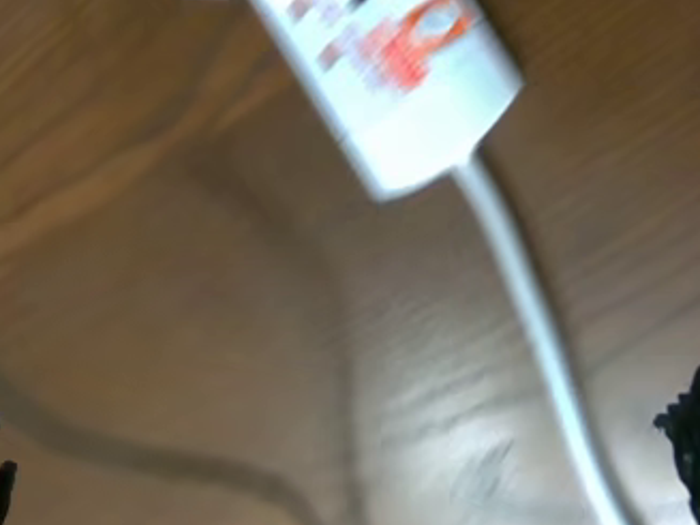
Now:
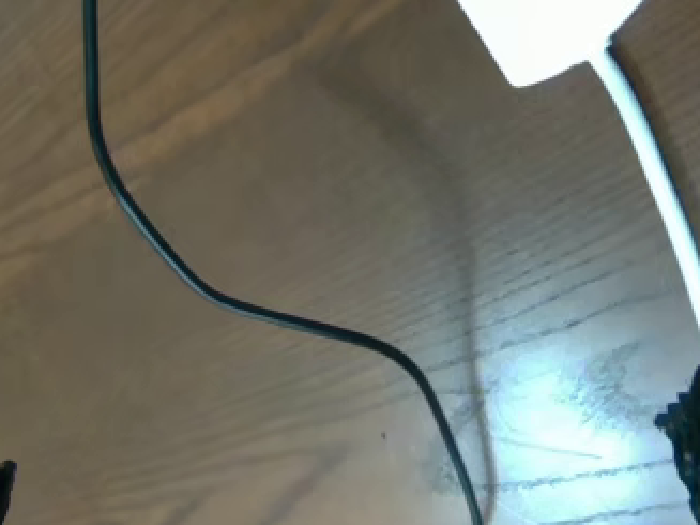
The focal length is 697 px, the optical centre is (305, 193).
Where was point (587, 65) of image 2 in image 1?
[456, 170]
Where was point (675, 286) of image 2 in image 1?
[544, 389]
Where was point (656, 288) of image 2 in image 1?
[529, 388]
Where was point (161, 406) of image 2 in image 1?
[35, 504]
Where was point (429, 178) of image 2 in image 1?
[304, 275]
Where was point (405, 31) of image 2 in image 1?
[276, 124]
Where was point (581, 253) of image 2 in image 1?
[456, 353]
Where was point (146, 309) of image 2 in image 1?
[16, 403]
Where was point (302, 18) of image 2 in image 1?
[171, 106]
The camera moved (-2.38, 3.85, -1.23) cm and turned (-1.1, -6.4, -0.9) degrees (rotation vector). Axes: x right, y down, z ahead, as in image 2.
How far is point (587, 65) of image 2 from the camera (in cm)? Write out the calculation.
Same point in image 1: (456, 170)
Lens distortion: small
Corrected for the turn = (456, 170) rotated by (1.1, 6.4, 0.9) degrees = (541, 159)
Parallax in y = 159 − 65 = 94 px
Pixels from centre = 159 − 193 = -34 px
Depth = (focal length × move down − pixels from centre × move ahead) / parallax = (697 × 3.85 − (-34) × (-1.23)) / 94 = (2683.45 − 41.82) / 94 = 2641.63 / 94 = 28.1 cm
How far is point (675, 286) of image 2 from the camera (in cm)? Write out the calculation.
Same point in image 1: (544, 389)
Lens distortion: small
Corrected for the turn = (544, 389) rotated by (1.1, 6.4, 0.9) degrees = (630, 388)
Parallax in y = 388 − 286 = 102 px
Pixels from centre = 388 − 193 = 195 px
Depth = (focal length × move down − pixels from centre × move ahead) / parallax = (697 × 3.85 − 195 × (-1.23)) / 102 = (2683.45 − (-239.85)) / 102 = 2923.3 / 102 = 28.7 cm
